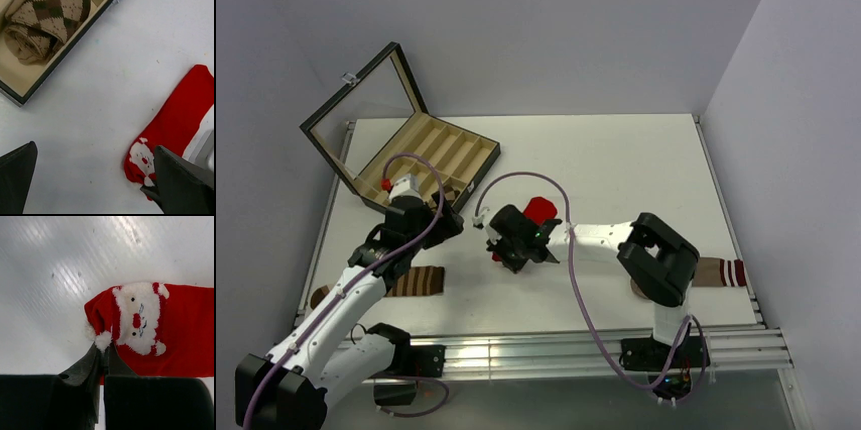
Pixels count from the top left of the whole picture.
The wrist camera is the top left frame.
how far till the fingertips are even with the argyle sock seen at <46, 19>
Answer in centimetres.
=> Around 12.6 centimetres to go.
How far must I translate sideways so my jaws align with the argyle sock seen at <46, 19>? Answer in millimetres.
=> About 51 millimetres to the left.
